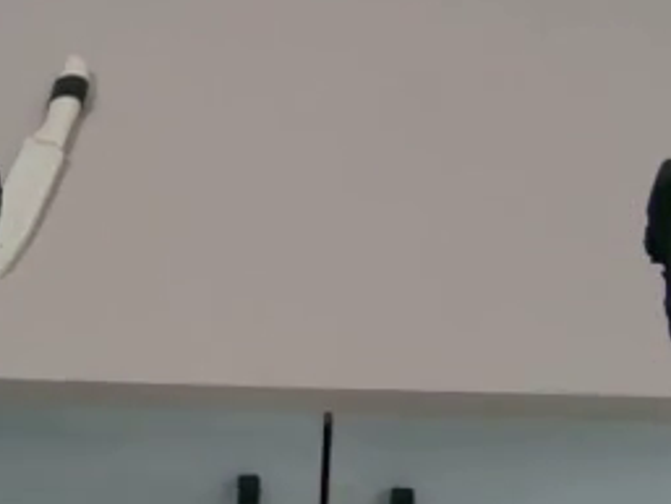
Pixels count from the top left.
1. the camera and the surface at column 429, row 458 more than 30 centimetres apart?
yes
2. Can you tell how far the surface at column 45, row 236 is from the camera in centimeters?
41.6 centimetres
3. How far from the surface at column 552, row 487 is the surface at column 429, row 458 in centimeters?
6.5 centimetres
